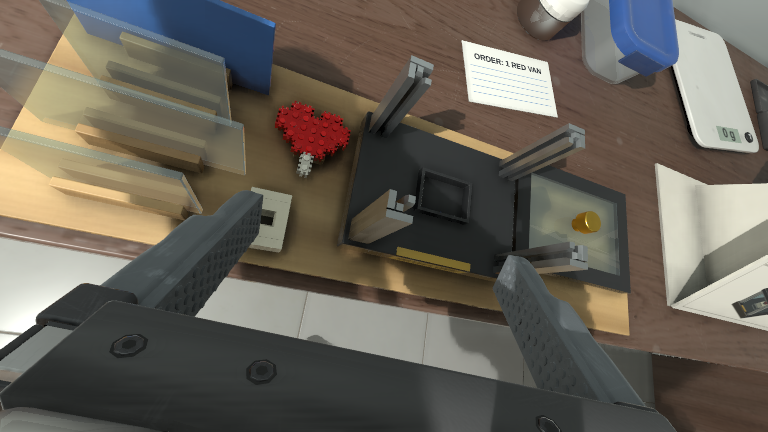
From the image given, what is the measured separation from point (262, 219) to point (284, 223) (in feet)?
0.071

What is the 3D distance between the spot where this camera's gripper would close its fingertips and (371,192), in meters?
0.120

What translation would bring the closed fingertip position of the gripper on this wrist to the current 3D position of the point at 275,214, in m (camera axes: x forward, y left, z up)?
(0.087, 0.077, 0.014)

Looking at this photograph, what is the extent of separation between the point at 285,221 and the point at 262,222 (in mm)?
21

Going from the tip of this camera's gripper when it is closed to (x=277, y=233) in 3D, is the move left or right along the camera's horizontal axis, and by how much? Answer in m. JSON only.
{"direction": "left", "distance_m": 0.075}

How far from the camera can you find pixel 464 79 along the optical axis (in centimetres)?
36.9

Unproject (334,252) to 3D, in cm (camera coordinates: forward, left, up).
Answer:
(26.7, 3.9, -2.9)

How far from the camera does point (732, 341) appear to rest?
0.436 metres

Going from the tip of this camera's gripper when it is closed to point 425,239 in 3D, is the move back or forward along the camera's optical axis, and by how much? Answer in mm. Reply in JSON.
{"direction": "forward", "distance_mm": 124}

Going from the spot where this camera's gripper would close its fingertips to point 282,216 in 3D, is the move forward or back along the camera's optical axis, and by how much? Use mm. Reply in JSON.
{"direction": "forward", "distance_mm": 87}

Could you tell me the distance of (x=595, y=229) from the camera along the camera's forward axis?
0.335 m

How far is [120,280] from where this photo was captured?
0.080m

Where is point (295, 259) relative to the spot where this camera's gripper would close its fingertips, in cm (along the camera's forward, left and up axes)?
(10.3, 6.7, -2.0)

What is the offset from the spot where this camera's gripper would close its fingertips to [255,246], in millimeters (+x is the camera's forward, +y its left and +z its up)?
(83, 90, -9)

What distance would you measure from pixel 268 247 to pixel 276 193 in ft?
0.128

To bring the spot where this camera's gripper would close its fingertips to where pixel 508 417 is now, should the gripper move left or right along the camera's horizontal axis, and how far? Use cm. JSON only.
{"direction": "right", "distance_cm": 2.1}

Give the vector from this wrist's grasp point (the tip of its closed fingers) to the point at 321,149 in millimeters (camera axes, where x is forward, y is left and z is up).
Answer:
(112, 49, 65)

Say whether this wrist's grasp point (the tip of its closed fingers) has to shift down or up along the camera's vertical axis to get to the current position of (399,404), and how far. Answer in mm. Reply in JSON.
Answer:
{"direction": "down", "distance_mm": 19}

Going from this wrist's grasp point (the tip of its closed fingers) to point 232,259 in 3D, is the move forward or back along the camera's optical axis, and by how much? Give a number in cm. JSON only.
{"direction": "back", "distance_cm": 3.1}

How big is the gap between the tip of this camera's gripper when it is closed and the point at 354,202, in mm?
114
